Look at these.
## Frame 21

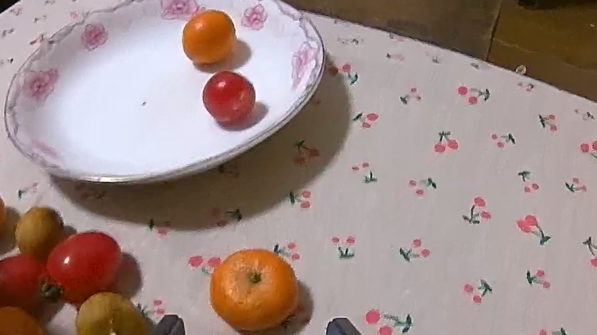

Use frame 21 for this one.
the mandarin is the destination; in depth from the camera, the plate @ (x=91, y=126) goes closer
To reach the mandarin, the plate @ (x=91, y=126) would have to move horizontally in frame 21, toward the right.
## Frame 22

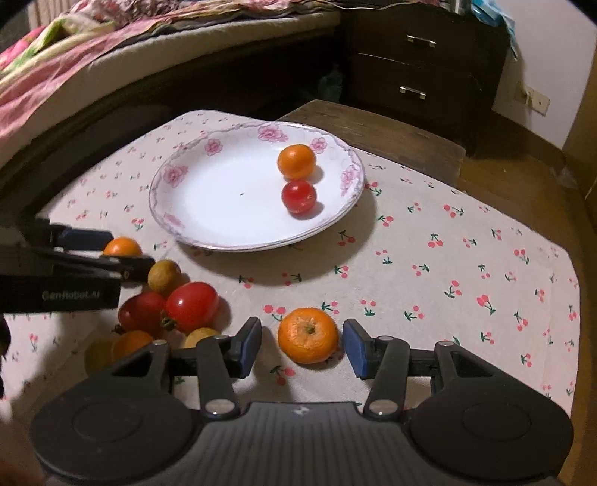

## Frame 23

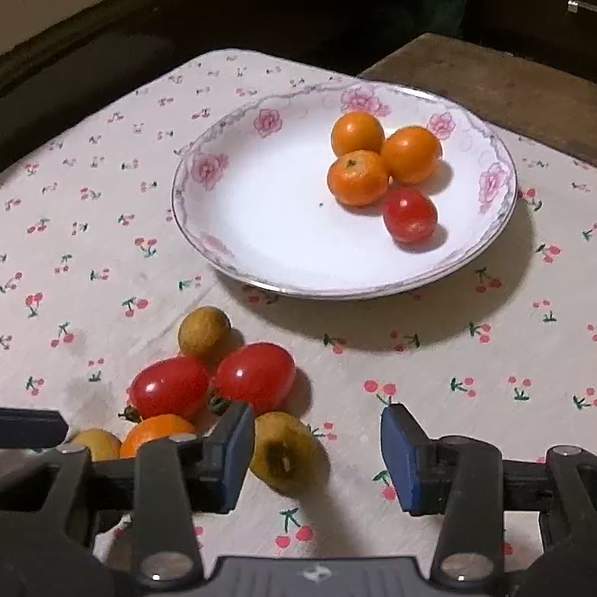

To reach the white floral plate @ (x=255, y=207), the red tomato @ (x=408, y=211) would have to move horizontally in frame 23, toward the left.
